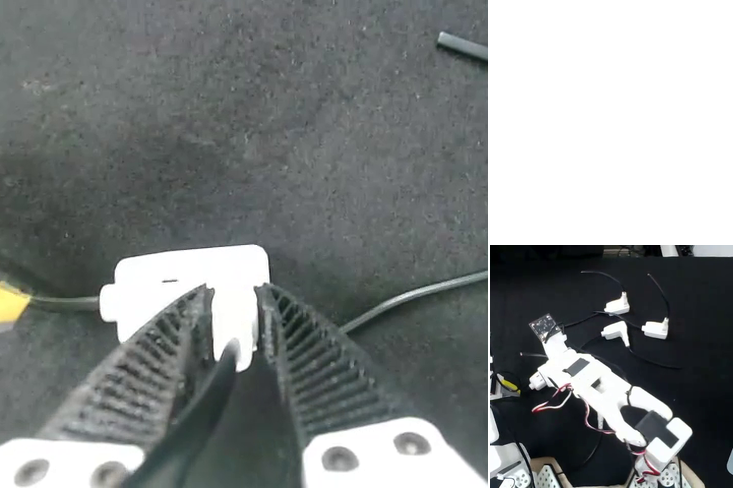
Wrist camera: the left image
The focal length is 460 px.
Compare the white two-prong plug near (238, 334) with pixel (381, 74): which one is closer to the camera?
white two-prong plug near (238, 334)
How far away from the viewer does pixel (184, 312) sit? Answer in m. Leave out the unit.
0.118
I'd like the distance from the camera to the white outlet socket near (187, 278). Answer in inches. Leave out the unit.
5.7
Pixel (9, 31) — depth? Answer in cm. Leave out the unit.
18.1
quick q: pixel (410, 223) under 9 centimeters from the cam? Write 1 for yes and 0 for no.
0
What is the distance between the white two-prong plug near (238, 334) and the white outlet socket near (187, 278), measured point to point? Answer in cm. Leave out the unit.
3.0
